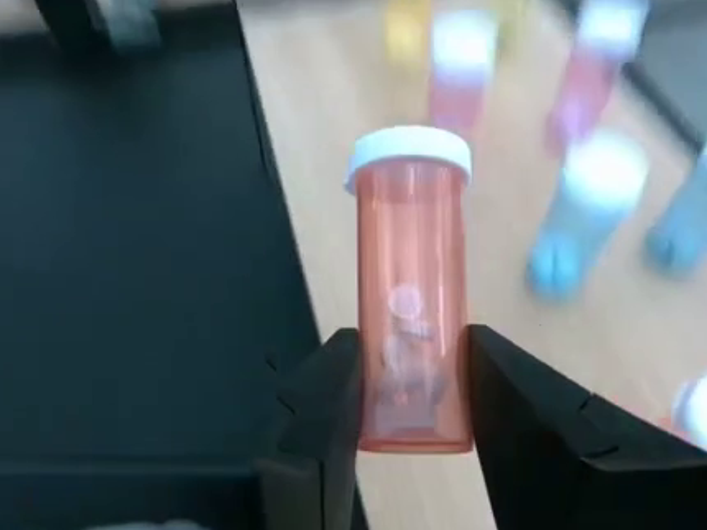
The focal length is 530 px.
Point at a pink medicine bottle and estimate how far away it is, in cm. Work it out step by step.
Pixel: (411, 160)
Opposite edges: (409, 127), (409, 451)
Size in pixels = 451 − 127 = 324 px
Physical size ≈ 5.9 cm
Depth = focal length × physical size ÷ size in pixels = 530 × 5.9 ÷ 324 = 9.7 cm
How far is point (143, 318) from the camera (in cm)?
37.2
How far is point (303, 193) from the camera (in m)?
0.24
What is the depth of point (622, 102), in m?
0.28
